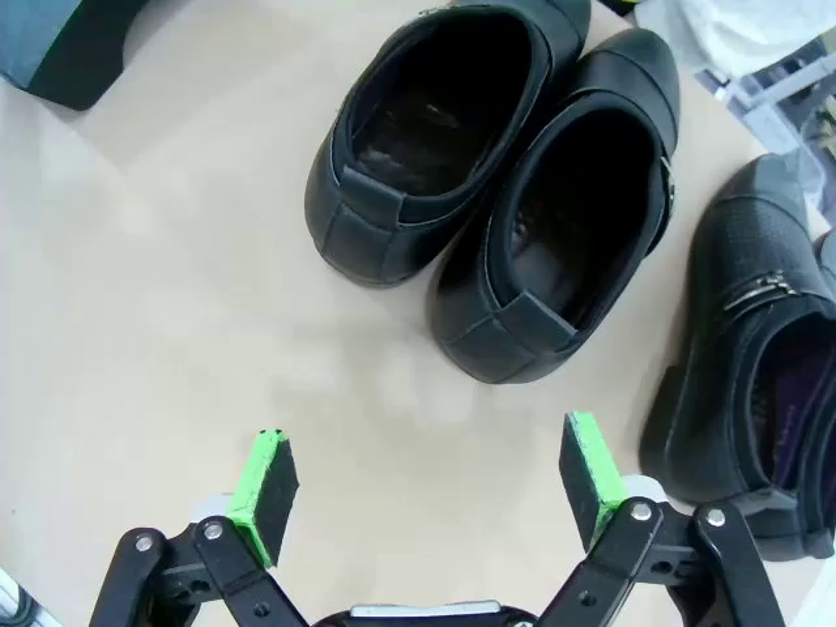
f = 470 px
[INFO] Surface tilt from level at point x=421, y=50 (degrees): 89
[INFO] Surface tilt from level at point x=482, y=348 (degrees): 73
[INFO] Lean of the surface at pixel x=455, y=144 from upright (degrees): 82
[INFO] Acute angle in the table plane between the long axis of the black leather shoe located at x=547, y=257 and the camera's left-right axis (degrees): 56
